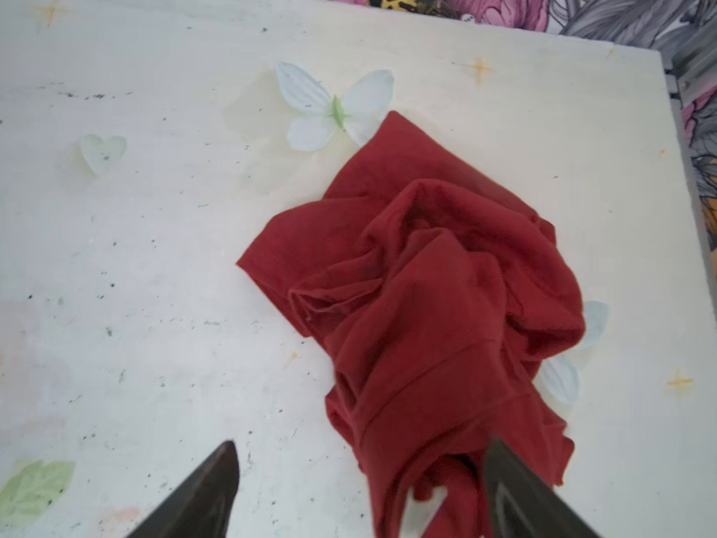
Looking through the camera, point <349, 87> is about 276 mm away.
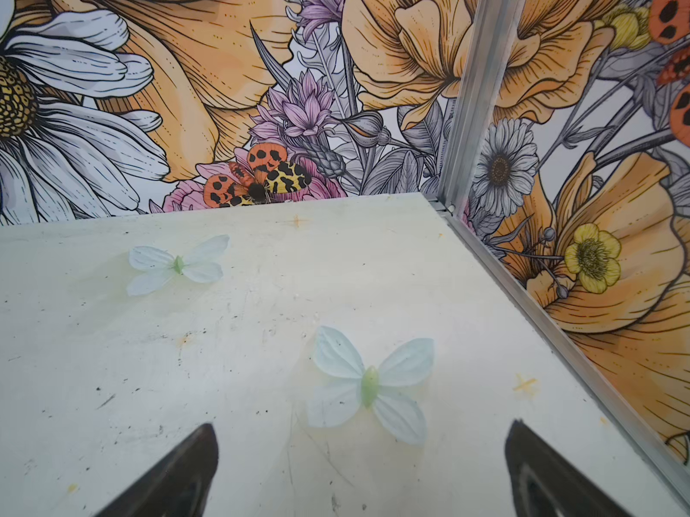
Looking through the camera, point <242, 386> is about 218 mm away.
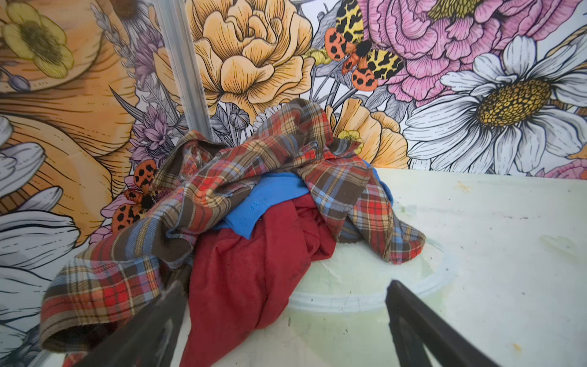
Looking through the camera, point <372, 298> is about 235 mm away.
